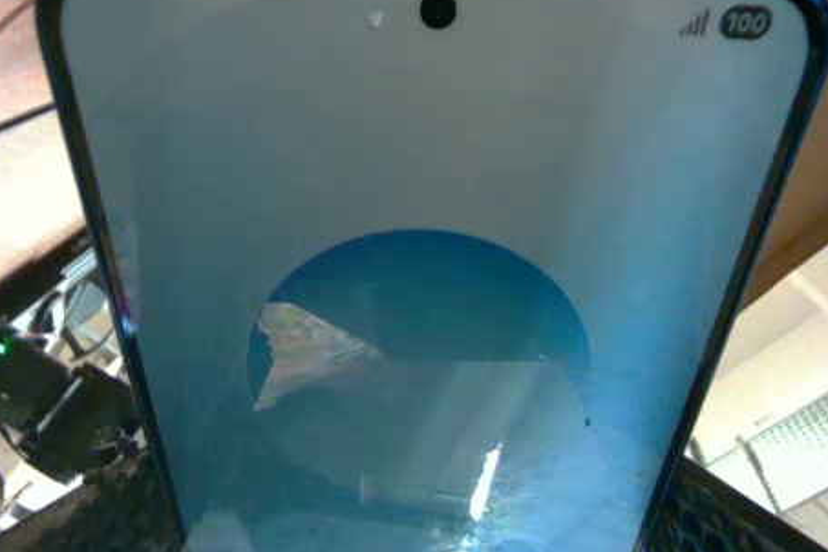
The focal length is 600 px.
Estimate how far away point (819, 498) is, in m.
2.74
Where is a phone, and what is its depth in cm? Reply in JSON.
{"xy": [423, 273], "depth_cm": 7.7}
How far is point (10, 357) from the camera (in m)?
0.49
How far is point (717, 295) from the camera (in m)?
0.08
